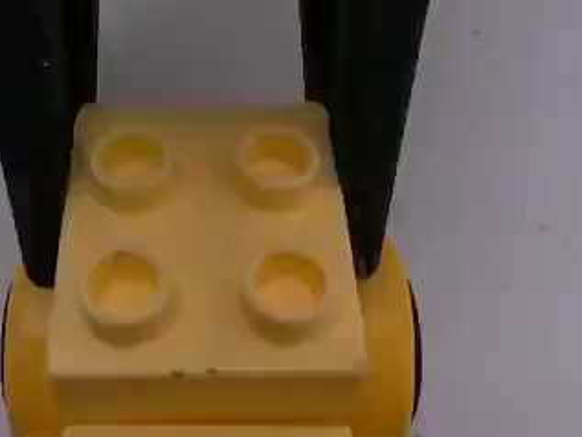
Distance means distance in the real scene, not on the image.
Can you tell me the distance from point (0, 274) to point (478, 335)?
0.301 feet

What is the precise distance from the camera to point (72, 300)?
0.08m

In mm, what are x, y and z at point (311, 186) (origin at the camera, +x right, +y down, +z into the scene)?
(2, -4, 88)

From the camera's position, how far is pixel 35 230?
0.282 ft

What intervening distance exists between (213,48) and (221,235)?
111 mm

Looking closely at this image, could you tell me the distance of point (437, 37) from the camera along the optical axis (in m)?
0.19

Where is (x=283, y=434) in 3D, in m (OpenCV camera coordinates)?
(-0.001, 0.023, 0.077)

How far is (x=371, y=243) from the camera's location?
0.09 metres

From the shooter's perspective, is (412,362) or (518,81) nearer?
(412,362)

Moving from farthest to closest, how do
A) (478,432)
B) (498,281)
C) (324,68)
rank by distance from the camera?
(498,281), (478,432), (324,68)

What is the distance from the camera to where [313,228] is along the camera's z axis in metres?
0.09

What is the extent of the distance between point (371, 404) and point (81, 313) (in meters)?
0.04

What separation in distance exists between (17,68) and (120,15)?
12.0 centimetres

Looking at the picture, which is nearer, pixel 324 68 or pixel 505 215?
pixel 324 68

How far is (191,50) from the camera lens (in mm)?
183

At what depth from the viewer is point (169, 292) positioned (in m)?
0.08

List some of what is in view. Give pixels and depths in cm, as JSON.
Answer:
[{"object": "pale-yellow four-stud block", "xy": [202, 318], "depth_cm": 7.7}]

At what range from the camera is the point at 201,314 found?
7.8 cm
